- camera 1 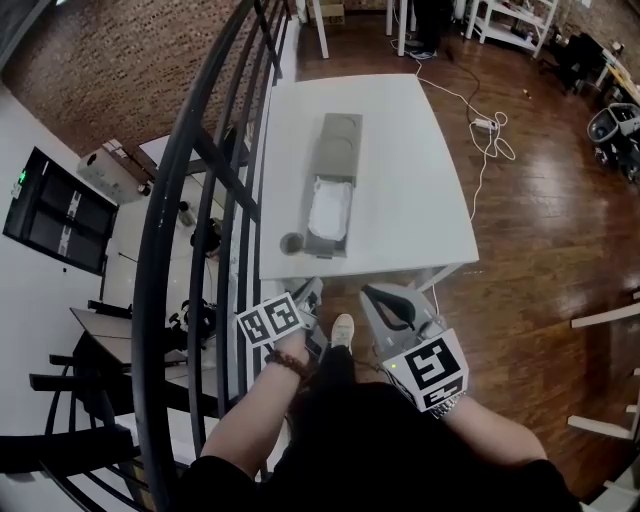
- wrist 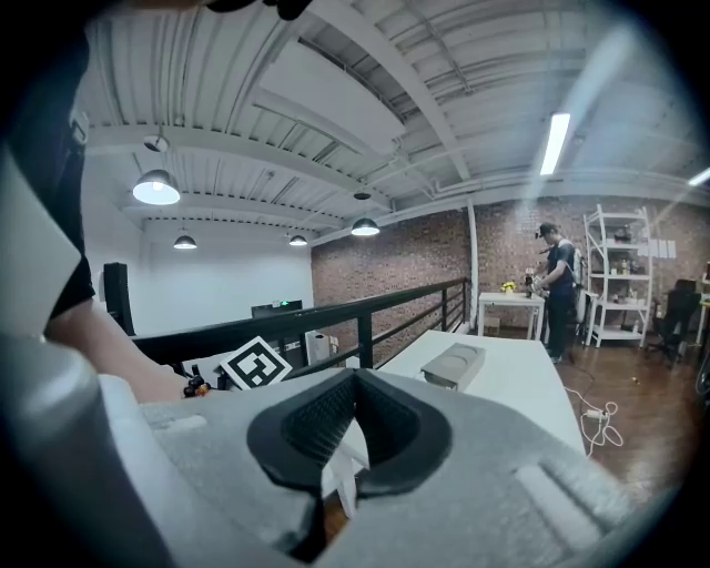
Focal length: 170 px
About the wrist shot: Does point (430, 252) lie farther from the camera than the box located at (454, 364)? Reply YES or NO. YES
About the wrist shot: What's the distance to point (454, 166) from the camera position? Roughly 2.36 metres.
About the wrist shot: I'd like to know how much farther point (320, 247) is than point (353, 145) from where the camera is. Point (320, 247) is 4.50 metres farther back.
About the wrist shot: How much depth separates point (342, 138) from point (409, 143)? Around 0.35 metres deeper.
